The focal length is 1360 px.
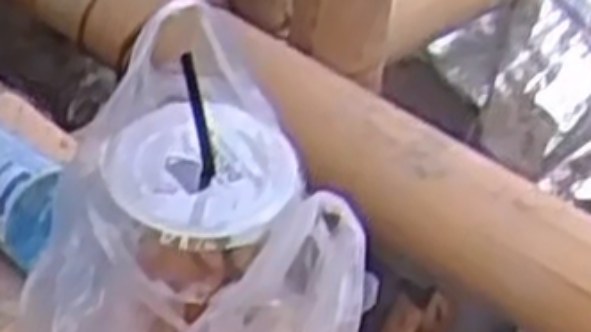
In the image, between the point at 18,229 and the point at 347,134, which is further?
the point at 347,134

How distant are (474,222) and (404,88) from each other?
43.9 centimetres

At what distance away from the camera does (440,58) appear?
1.24m

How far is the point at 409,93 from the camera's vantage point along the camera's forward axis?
125.3 cm

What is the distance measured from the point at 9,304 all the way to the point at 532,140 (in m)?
0.59

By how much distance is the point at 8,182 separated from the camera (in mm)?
746

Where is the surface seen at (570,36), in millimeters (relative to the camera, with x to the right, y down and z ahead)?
(235, -111, 1186)

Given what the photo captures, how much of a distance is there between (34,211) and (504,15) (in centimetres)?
60.2

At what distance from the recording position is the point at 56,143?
83.7 centimetres

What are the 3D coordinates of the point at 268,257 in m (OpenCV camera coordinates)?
(-0.012, 0.042, 0.617)

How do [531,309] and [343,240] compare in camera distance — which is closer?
[343,240]

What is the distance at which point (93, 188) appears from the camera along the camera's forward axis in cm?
65.1

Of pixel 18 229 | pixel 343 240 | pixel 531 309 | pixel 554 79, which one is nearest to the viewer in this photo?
pixel 343 240

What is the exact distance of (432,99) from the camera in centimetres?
126.9

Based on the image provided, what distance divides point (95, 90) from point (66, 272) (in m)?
0.80

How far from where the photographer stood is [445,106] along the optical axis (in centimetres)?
127.4

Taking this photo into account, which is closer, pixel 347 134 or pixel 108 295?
pixel 108 295

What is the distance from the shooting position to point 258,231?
0.61 m

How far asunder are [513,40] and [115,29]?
361 mm

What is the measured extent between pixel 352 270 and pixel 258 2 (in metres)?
0.51

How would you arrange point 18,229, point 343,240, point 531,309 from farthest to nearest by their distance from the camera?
point 531,309 → point 18,229 → point 343,240

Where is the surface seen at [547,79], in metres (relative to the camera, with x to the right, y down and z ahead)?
(0.215, -0.074, 1.183)

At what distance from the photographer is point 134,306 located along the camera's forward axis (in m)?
0.65
